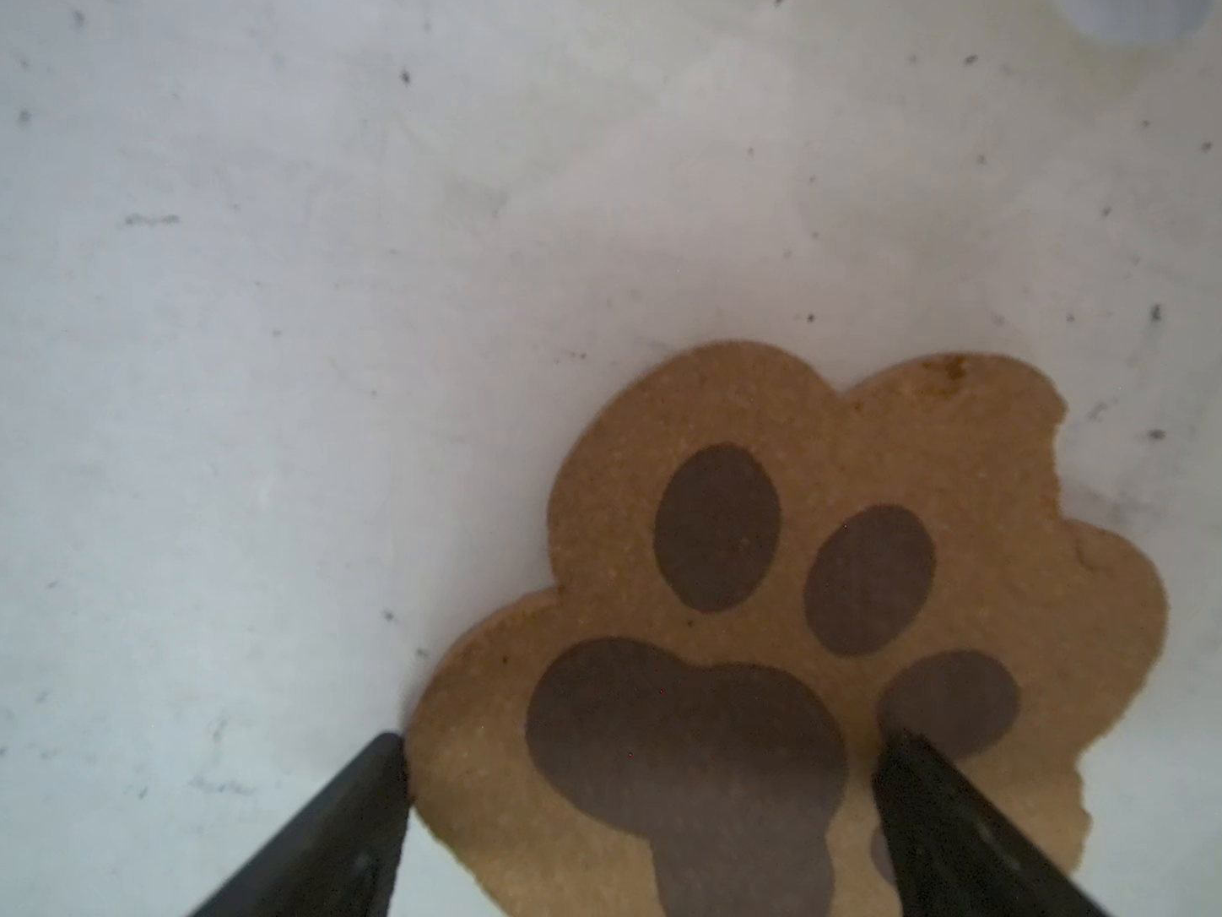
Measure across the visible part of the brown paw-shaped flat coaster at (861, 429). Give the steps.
True size ≈ 12.2 cm
Edge pixels: (471, 629), (1165, 629)
Size in pixels = 1165 - 471 = 694 px
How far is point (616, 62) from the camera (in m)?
0.08
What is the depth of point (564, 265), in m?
0.09
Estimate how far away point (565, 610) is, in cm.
9.2
